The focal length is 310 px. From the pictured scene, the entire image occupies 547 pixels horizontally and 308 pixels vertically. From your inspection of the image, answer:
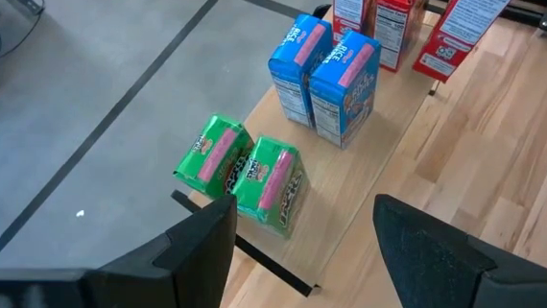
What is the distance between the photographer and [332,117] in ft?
1.108

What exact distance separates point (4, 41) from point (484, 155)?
309.0 cm

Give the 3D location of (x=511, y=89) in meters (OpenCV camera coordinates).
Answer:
(0.421, -0.114, 0.536)

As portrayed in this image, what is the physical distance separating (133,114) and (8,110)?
0.948m

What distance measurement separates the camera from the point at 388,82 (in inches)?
16.68

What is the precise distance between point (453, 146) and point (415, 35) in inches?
8.62

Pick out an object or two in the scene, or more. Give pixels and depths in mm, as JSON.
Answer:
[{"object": "shelf", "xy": [357, 180], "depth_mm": 380}]

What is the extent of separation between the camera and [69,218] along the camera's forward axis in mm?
1634

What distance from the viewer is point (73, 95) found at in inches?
78.47

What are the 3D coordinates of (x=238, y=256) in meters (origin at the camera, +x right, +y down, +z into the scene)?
(-0.058, 0.172, 0.522)

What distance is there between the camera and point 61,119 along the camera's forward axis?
1.930m

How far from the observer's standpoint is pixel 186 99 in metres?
1.792

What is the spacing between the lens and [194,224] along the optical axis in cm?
8.0

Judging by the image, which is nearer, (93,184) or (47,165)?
(93,184)

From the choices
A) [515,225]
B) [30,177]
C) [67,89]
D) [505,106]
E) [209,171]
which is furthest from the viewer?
[67,89]

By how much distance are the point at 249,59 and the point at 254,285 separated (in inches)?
59.95

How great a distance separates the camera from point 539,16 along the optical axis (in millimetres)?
563

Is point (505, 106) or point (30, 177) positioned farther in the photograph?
point (30, 177)
